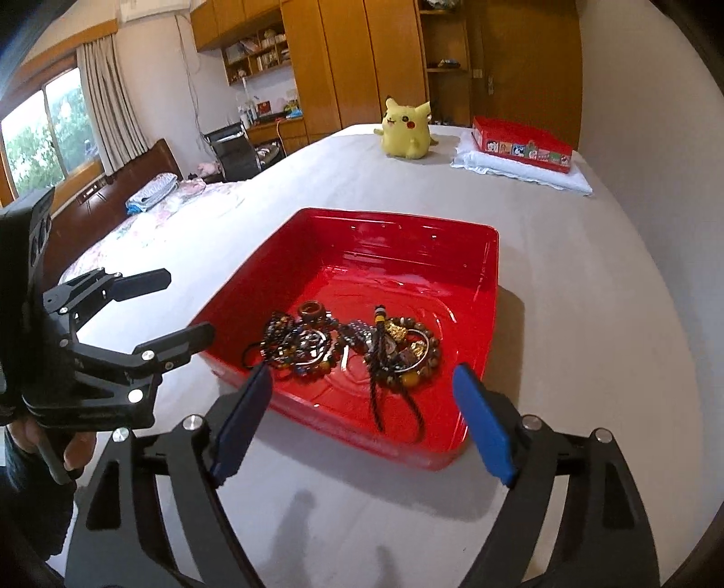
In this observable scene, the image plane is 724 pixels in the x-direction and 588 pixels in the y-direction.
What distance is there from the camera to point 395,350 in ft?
0.81

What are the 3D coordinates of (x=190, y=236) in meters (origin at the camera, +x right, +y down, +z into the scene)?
(-0.377, -0.131, 0.511)

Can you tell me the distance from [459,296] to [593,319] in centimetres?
17.2

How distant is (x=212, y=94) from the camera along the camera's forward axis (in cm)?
215.7

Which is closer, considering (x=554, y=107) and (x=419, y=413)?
(x=419, y=413)

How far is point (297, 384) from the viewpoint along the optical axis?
244 mm

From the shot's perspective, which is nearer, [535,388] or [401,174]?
[535,388]

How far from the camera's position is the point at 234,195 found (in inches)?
24.76

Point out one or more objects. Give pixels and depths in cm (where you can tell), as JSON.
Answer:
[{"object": "folded white cloth", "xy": [520, 174], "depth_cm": 50.4}, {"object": "red tray", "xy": [490, 290]}, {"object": "yellow Pikachu plush", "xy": [407, 129], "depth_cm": 56.1}, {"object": "red decorated tin box", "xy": [520, 143], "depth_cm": 50.2}]

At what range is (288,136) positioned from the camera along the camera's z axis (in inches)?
88.90

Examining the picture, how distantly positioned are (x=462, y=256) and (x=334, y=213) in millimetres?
164

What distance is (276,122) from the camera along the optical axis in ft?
7.15

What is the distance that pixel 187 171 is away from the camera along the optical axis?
2.23 meters

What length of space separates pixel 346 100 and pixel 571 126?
203.2cm

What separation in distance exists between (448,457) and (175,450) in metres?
0.14

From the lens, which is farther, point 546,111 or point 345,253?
point 546,111

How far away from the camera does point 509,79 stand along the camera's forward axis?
1591mm

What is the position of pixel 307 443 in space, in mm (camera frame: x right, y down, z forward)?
(-46, 120, 201)
